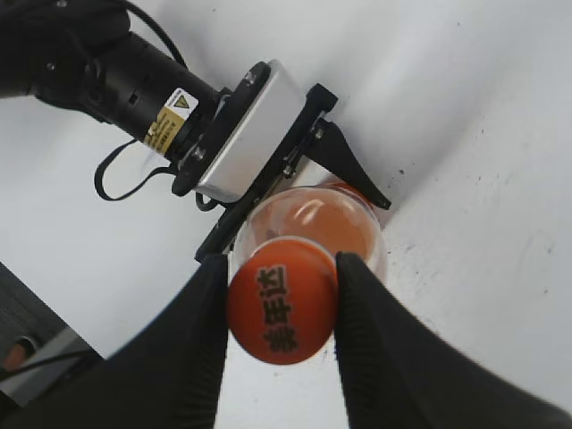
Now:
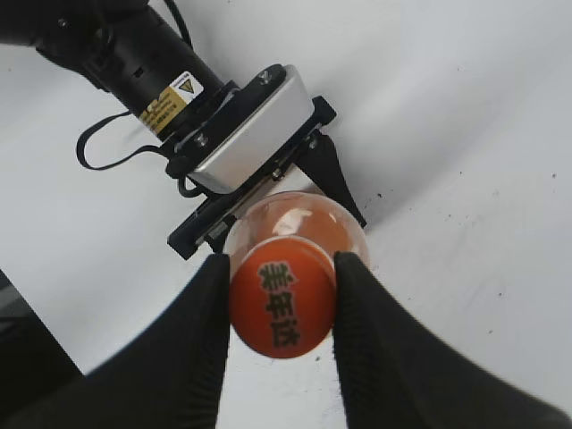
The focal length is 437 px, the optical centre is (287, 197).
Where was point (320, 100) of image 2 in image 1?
[319, 88]
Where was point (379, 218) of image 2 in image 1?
[404, 195]
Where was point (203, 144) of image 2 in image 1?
[201, 157]
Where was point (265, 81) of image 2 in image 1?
[251, 82]
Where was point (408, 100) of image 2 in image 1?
[413, 68]
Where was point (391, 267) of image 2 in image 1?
[427, 243]
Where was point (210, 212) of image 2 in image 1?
[229, 221]
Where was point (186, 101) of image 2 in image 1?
[183, 117]
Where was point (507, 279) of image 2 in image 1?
[553, 234]
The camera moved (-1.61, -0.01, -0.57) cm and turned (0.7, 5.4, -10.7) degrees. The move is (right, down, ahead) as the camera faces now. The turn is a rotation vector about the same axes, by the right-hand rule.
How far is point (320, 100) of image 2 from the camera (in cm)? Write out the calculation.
Same point in image 1: (319, 88)
Lens distortion: small
Without the rotation = (319, 88) rotated by (-0.7, -5.4, 10.7) degrees = (297, 98)
Disparity in x = 297 − 320 = -23 px
Pixels from centre = 297 − 287 = 10 px
Depth = (focal length × move right − pixels from centre × move ahead) / disparity = (437 × (-1.61) − 10 × (-0.57)) / (-23) = (-703.57 − (-5.7)) / (-23) = -697.87 / (-23) = 30.3 cm
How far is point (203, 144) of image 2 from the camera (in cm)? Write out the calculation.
Same point in image 1: (201, 157)
Lens distortion: small
Without the rotation = (201, 157) rotated by (-0.7, -5.4, 10.7) degrees = (166, 142)
Disparity in x = 166 − 203 = -37 px
Pixels from centre = 166 − 287 = -121 px
Depth = (focal length × move right − pixels from centre × move ahead) / disparity = (437 × (-1.61) − (-121) × (-0.57)) / (-37) = (-703.57 − 68.97) / (-37) = -772.54 / (-37) = 20.9 cm
